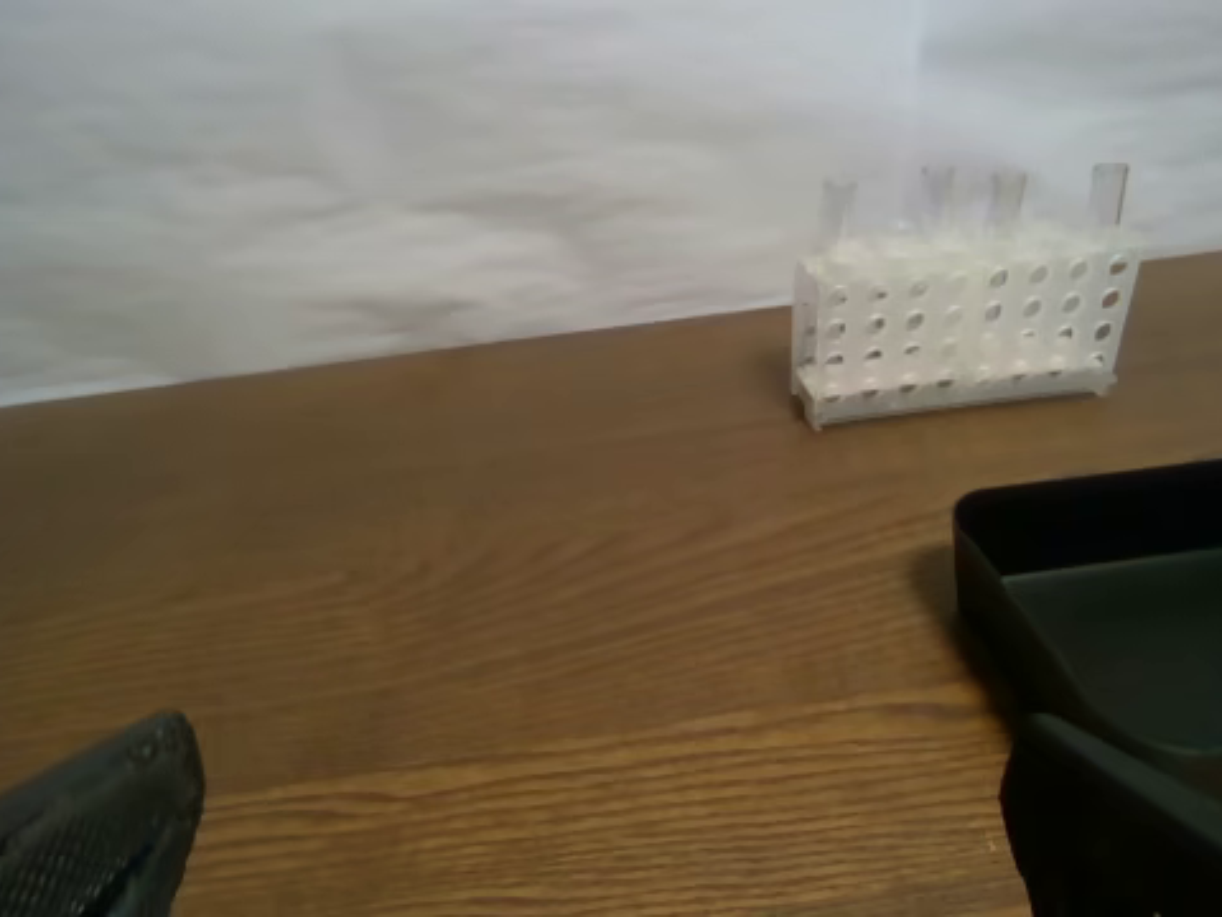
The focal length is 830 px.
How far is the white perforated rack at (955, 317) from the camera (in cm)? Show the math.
True size ≈ 18.0 cm
Edge pixels: (794, 309), (1134, 283)
Size in the image = √((1134 - 794)² + (309 - 283)²) = 341 px
Depth = focal length · true size / size in the image = 830 · 18.0 / 341 = 43.8 cm
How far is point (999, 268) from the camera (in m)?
0.430
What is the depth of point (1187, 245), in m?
0.647
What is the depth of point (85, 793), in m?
0.076
